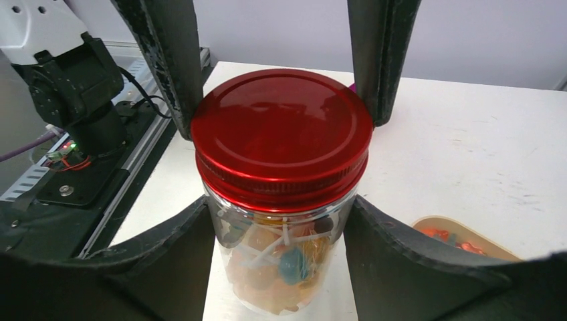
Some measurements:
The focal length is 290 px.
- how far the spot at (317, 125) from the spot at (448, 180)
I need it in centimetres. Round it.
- Approx. 34 centimetres
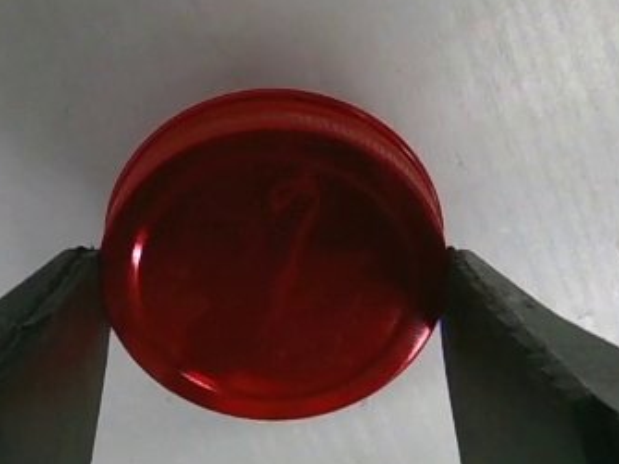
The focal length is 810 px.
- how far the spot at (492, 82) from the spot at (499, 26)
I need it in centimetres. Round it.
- Approx. 1 centimetre
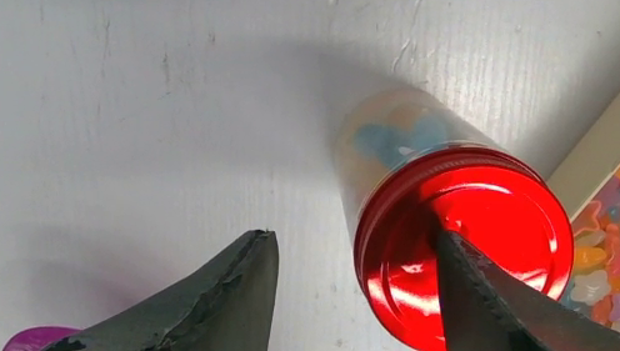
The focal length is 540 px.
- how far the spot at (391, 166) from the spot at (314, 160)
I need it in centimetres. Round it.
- Approx. 11 centimetres
